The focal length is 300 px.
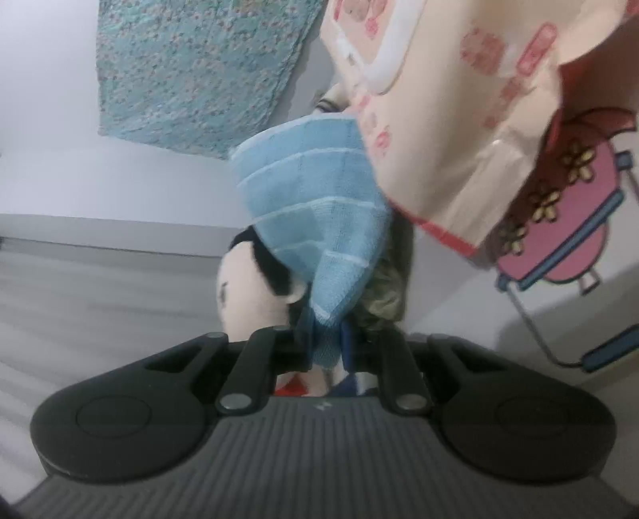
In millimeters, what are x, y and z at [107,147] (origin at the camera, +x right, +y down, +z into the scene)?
(-1598, -768, 1588)

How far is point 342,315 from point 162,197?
173.6 centimetres

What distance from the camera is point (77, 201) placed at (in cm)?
135.6

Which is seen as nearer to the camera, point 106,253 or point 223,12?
point 223,12

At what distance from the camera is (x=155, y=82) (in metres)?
1.231

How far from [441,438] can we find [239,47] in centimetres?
162.0

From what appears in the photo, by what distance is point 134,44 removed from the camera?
1.016m

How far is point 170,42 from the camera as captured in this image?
1065 millimetres

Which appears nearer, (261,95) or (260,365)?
(260,365)

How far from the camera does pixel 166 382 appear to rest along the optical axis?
59mm

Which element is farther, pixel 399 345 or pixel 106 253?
pixel 106 253

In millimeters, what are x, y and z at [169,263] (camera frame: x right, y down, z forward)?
(-984, 69, 1646)

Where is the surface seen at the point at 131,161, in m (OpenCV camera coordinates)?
(-1.310, -0.616, 1.585)

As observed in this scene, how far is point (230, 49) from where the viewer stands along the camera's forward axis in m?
1.168

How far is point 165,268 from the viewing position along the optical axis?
162.6cm

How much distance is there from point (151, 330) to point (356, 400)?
1.807 m

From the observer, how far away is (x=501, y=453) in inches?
1.53

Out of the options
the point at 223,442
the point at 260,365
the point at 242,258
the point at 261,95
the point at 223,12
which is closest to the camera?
the point at 223,442

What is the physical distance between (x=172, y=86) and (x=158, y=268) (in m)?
1.093

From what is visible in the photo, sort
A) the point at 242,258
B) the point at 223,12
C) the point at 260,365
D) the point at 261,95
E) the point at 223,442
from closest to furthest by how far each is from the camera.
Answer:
the point at 223,442 < the point at 260,365 < the point at 242,258 < the point at 223,12 < the point at 261,95

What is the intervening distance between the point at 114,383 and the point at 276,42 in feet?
5.173

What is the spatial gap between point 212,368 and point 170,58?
1.709m

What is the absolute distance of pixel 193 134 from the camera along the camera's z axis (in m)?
1.558
